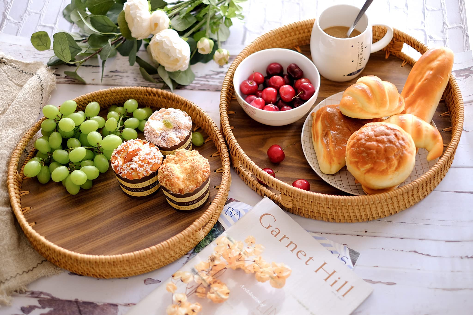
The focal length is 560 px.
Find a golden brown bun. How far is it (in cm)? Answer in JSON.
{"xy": [427, 83], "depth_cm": 77.7}
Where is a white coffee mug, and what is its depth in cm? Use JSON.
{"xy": [343, 49], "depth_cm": 81.5}
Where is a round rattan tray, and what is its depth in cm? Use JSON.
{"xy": [322, 191], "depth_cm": 76.8}
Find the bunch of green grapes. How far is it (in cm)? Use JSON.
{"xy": [82, 141], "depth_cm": 81.1}
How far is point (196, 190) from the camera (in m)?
0.714
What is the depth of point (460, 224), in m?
0.751
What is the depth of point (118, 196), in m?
0.775
